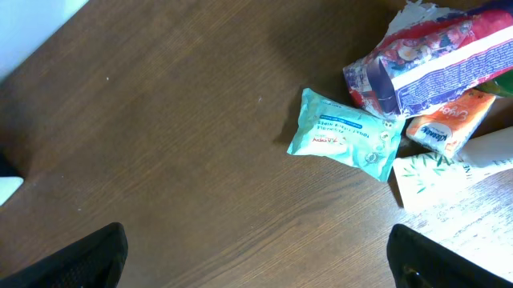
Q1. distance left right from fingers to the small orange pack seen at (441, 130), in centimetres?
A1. 20.3 cm to the right to line up with the small orange pack seen at (441, 130).

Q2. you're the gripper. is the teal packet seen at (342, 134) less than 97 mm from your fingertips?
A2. No

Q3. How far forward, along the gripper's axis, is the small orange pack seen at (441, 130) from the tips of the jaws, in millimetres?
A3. I'd say 191 mm.

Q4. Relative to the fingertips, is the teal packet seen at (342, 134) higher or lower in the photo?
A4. The teal packet seen at (342, 134) is higher in the photo.

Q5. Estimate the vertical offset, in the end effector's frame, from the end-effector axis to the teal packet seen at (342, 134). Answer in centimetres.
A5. The up/down offset of the teal packet seen at (342, 134) from the tool axis, in gripper coordinates, is 4.6 cm down.

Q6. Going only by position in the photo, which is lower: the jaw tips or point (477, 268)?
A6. Point (477, 268) is lower in the photo.

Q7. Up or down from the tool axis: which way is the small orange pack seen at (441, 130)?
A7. To aim directly at the small orange pack seen at (441, 130), the end effector must shift, in its own frame, down.

